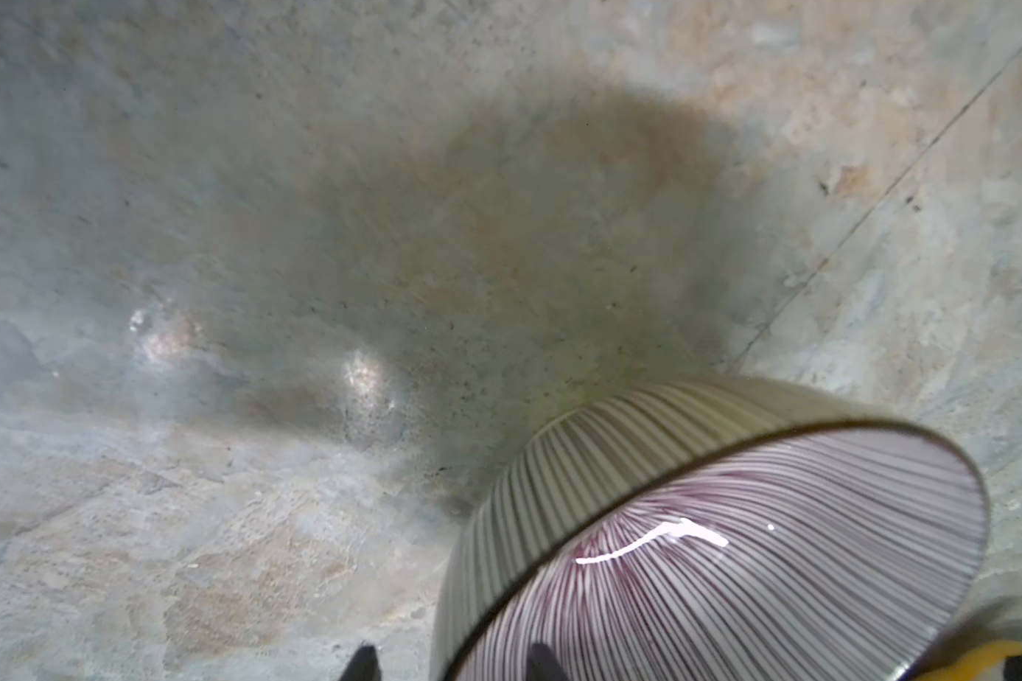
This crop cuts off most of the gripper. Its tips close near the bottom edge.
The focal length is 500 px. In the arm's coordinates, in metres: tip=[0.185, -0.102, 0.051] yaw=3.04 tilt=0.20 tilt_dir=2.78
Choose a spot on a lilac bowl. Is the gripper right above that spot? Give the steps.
Lilac bowl: at (709, 582)
Spot straight below the gripper: (445, 674)
Offset right in the picture ≈ 0.080 m
Offset up in the picture ≈ -0.022 m (measured parallel to the ground, though from here the point appears above the landing spot)
Picture right, in the arm's axes = (cos(yaw), sin(yaw)) = (cos(3.04), sin(3.04)) = (-0.995, 0.101)
Picture up, in the arm's axes = (-sin(yaw), cos(yaw)) = (-0.101, -0.995)
Move = offset right × picture right + offset up × picture up = 0.080 × (-0.995, 0.101) + (-0.022) × (-0.101, -0.995) = (-0.077, 0.030) m
New position = tip + move = (0.185, -0.102) + (-0.077, 0.030) = (0.108, -0.072) m
Distance to move = √((-0.077)² + 0.030²) = 0.083 m
Lined up (within 0.02 m)? 0.083 ≥ 0.02, so no
